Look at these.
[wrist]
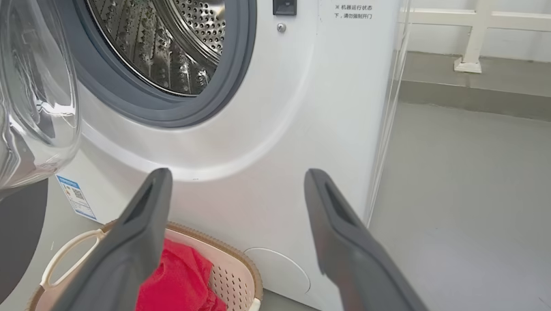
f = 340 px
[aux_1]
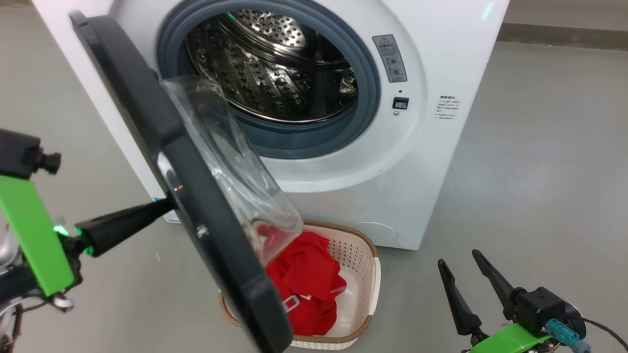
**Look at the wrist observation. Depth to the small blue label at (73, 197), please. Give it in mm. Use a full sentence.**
The scene depth at the small blue label at (73, 197) is 678 mm.

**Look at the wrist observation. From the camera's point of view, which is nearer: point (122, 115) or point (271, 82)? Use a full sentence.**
Comparing point (122, 115) with point (271, 82), the nearer to the camera is point (271, 82).

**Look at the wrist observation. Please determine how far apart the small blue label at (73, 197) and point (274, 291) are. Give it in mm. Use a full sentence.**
The actual distance between the small blue label at (73, 197) and point (274, 291) is close to 471 mm.

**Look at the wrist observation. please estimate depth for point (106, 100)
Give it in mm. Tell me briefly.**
Along the camera's viewing axis, point (106, 100) is 486 mm out.

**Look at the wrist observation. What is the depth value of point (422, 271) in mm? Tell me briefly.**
The range from the camera to point (422, 271) is 656 mm.

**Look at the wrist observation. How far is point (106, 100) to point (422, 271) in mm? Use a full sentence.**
Taking depth into account, point (106, 100) and point (422, 271) are 630 mm apart.

